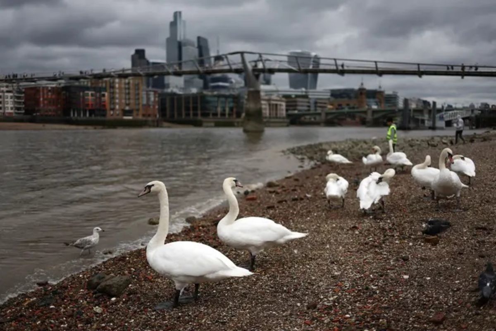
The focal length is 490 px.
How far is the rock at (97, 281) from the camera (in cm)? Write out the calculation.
Opposite edges: (87, 288), (104, 273)
True size ~ 31.5 cm
Apparent size = sqrt((104 - 87)**2 + (288 - 273)**2) = 23 px
Distance = focal length * true size / apparent size = 490 * 31.5 / 23 = 671.1 cm
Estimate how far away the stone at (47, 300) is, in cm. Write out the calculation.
Opposite edges: (38, 304), (54, 297)
True size ~ 22.9 cm
Apparent size = sqrt((54 - 38)**2 + (304 - 297)**2) = 17 px
Distance = focal length * true size / apparent size = 490 * 22.9 / 17 = 660.1 cm
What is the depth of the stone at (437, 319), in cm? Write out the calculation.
Opposite edges: (428, 321), (445, 315)
True size ~ 16.1 cm
Apparent size = sqrt((445 - 428)**2 + (321 - 315)**2) = 18 px
Distance = focal length * true size / apparent size = 490 * 16.1 / 18 = 438.3 cm
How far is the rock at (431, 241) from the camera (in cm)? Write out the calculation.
Opposite edges: (424, 240), (439, 239)
True size ~ 22.4 cm
Apparent size = sqrt((439 - 424)**2 + (240 - 239)**2) = 15 px
Distance = focal length * true size / apparent size = 490 * 22.4 / 15 = 731.7 cm
